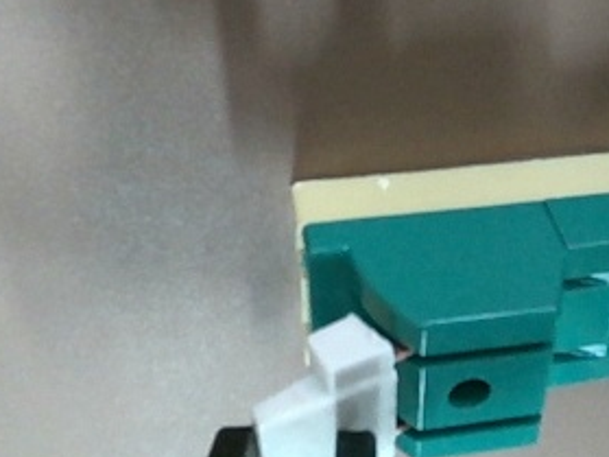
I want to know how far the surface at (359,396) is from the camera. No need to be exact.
16cm

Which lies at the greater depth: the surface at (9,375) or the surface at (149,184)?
the surface at (9,375)

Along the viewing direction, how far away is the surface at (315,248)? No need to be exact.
17cm

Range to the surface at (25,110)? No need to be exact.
17cm

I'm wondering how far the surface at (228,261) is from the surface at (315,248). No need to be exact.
3cm

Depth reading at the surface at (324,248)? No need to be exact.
17cm

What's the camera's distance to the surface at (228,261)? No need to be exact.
20cm

